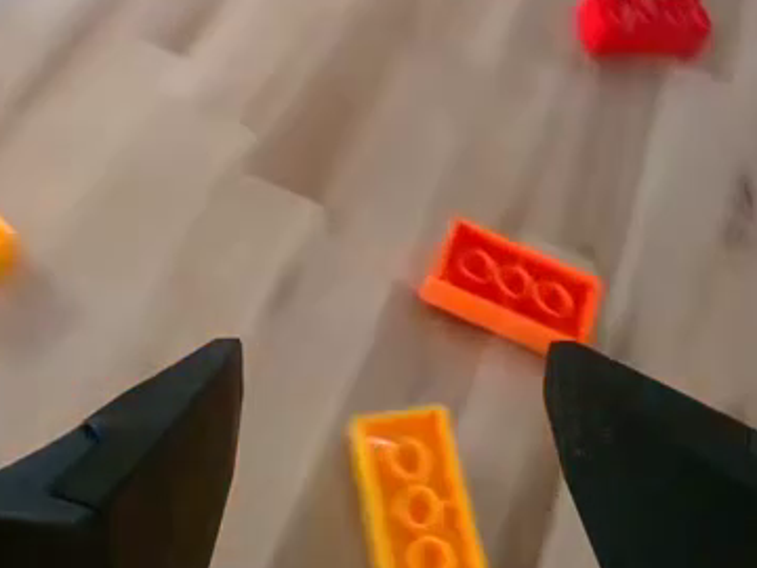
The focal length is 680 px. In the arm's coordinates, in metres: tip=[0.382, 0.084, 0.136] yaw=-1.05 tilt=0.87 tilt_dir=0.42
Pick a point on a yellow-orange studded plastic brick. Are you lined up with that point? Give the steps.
Yellow-orange studded plastic brick: pixel (427, 554)
Where the gripper would land, going straight down: (324, 520)
Offset right in the picture ≈ 0.032 m
Offset up in the picture ≈ -0.013 m
Picture right, in the arm's axes = (cos(yaw), sin(yaw)) = (cos(-1.05), sin(-1.05)) = (0.498, -0.867)
Picture up, in the arm's axes = (-sin(yaw), cos(yaw)) = (0.867, 0.498)
Move = offset right × picture right + offset up × picture up = 0.032 × (0.498, -0.867) + (-0.013) × (0.867, 0.498) = (0.005, -0.034) m
New position = tip + move = (0.382, 0.084) + (0.005, -0.034) = (0.387, 0.050) m
Distance to move = √(0.005² + (-0.034)²) = 0.034 m
Lined up (within 0.02 m)? 0.034 ≥ 0.02, so no
